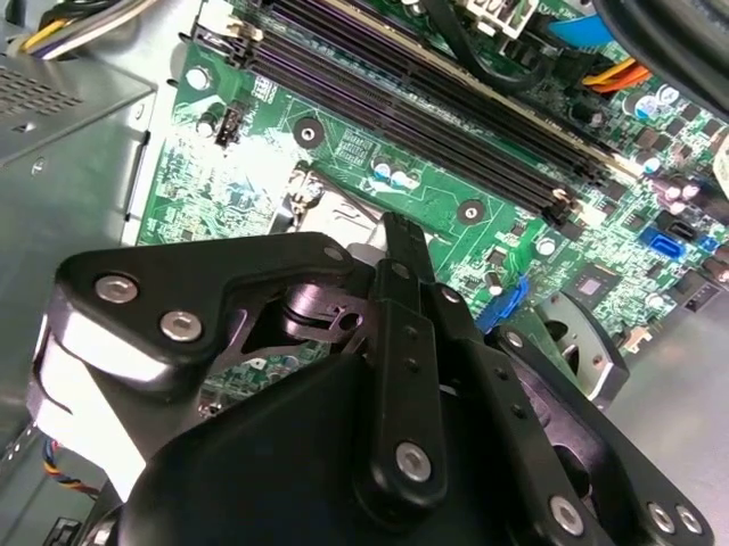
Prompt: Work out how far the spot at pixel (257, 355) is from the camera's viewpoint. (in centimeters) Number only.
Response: 11

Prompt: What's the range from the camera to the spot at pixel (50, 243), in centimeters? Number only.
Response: 14

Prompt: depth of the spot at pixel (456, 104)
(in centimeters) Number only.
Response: 17

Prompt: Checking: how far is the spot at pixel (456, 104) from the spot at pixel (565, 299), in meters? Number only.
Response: 0.09

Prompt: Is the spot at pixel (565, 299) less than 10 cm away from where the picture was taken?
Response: nope

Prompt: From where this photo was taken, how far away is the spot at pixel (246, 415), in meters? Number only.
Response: 0.07

